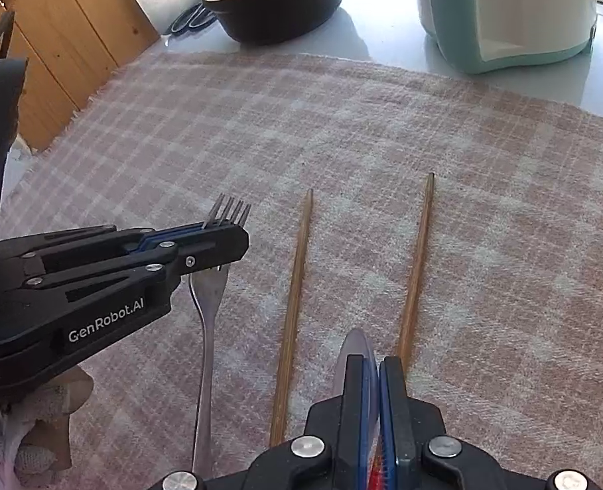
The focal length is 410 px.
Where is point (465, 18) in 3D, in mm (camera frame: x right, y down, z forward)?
(102, -152, 223)

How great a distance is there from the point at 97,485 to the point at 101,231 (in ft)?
0.55

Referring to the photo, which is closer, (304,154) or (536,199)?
(536,199)

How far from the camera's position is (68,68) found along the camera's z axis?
0.49m

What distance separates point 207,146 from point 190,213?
7.3 centimetres

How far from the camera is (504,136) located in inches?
9.75

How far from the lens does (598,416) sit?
14.2cm

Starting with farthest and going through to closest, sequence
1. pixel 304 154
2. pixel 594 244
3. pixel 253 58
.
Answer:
pixel 253 58, pixel 304 154, pixel 594 244

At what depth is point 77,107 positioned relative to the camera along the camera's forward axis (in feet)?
1.75

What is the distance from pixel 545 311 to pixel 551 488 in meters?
0.15

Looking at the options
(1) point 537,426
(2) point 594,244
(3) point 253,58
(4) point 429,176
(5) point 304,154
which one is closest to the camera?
(1) point 537,426

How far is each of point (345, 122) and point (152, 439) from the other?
0.854ft

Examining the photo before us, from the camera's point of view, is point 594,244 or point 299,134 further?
point 299,134

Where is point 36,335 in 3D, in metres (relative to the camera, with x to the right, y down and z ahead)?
(-0.080, 0.025, 0.101)

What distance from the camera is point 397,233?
235 mm

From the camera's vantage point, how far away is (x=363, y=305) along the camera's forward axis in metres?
0.22

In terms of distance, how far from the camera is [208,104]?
1.273ft

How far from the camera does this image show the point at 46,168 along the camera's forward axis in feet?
1.55

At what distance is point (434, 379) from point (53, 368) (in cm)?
16.5

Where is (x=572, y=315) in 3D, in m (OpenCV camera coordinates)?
(0.137, 0.036, 0.173)

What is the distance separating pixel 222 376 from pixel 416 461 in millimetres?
170

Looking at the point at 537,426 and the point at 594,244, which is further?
the point at 594,244

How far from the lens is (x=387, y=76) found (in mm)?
320
